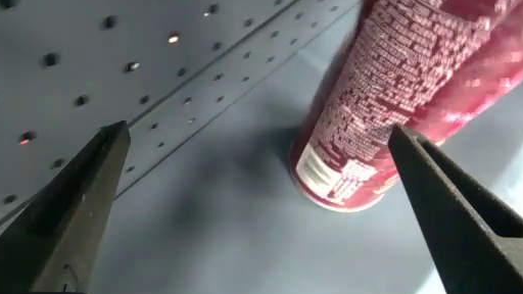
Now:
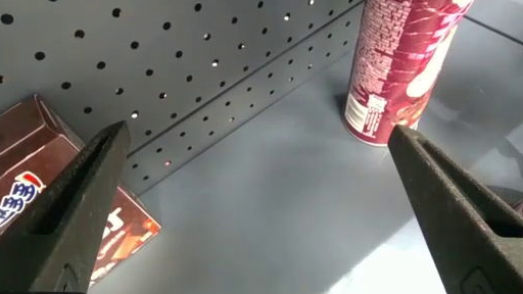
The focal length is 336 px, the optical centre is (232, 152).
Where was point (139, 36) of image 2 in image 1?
out of view
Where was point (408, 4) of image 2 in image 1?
[489, 30]
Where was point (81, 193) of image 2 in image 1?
on the gripper
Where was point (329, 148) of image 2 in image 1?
[277, 221]
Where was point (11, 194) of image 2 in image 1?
out of view
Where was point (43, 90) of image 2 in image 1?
out of view
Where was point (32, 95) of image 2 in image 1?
out of view
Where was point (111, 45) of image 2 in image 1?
out of view
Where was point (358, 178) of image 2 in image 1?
[323, 271]
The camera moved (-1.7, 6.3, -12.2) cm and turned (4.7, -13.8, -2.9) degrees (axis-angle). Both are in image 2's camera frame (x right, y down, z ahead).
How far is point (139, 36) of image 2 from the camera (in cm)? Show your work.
Match in image 1: out of view, so can't triangulate
Depth ≈ 21.3 cm
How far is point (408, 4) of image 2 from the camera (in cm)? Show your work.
Match in image 1: (489, 30)
Lens distortion: small
Without the rotation = (489, 30) rotated by (-4.7, 13.8, 2.9) degrees = (646, 51)
Parallax in x = 646 - 408 = 238 px
Pixels from centre = 646 - 232 = 414 px
Depth = (focal length × move right - pixels from centre × move ahead) / parallax = (336 × (-1.7) - 414 × (-12.2)) / 238 = (-571.2 - (-5050.8)) / 238 = 4479.6 / 238 = 18.8 cm
